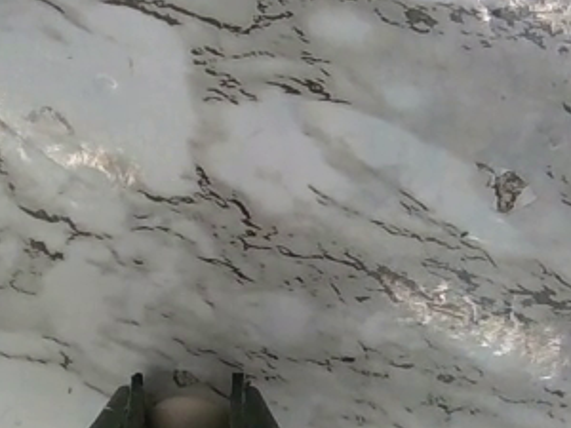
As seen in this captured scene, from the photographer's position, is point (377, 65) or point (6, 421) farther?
point (6, 421)

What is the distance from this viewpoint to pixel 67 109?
0.428 feet

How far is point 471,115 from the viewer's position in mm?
130

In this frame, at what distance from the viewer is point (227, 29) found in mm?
126

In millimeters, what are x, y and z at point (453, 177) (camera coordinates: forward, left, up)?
(134, -29, 6)

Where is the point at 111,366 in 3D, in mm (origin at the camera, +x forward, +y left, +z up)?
(146, 35, -31)

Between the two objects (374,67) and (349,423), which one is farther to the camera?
(349,423)

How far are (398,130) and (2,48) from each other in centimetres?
6.9

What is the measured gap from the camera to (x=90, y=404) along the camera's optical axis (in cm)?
14.9

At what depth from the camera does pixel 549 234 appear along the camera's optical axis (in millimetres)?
137

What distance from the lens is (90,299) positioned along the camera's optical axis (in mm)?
142

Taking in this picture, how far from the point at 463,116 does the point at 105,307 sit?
7.4 cm

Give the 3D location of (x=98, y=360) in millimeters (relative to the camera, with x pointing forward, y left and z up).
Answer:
(146, 38, -29)

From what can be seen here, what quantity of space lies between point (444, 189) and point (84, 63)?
0.065 m

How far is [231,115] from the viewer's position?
0.130 metres

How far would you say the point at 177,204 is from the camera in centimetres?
13.6

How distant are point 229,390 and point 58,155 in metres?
0.057

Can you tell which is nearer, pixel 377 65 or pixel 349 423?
pixel 377 65

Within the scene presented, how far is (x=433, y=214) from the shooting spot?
13.6 cm
